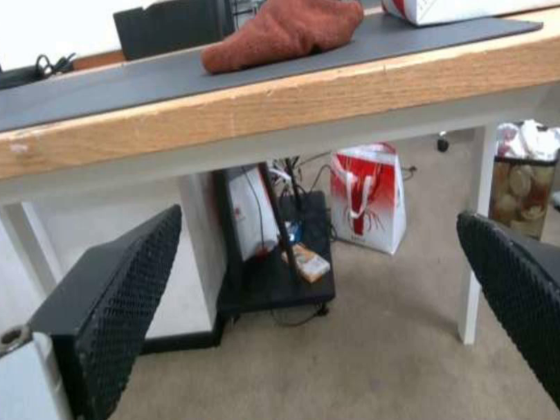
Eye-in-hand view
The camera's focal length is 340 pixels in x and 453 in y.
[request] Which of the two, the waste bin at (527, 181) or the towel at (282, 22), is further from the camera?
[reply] The waste bin.
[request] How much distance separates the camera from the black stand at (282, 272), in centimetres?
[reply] 128.9cm.
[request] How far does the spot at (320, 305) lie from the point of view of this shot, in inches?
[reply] 49.0in.
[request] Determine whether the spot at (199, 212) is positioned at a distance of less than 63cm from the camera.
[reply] Nope.
